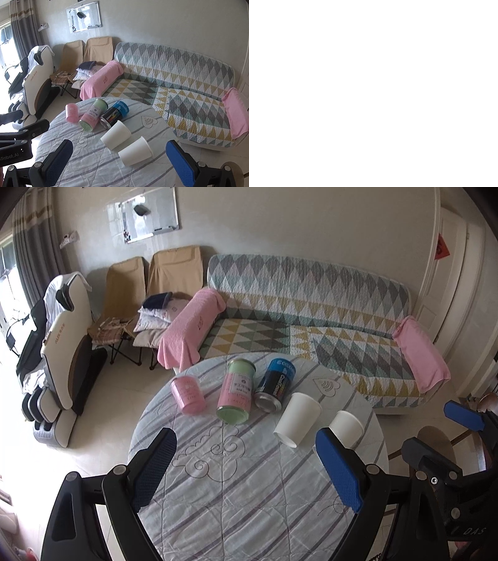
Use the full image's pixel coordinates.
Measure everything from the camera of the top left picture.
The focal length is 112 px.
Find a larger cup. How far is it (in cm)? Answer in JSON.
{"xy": [116, 136], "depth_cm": 35.3}
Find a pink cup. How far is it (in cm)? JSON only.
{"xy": [72, 112], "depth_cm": 45.1}
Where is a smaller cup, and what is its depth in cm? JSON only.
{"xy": [136, 153], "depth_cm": 30.0}
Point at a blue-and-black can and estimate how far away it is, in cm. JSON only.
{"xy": [114, 115], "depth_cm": 41.5}
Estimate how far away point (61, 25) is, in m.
1.47
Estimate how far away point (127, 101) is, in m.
0.54
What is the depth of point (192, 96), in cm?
105.0
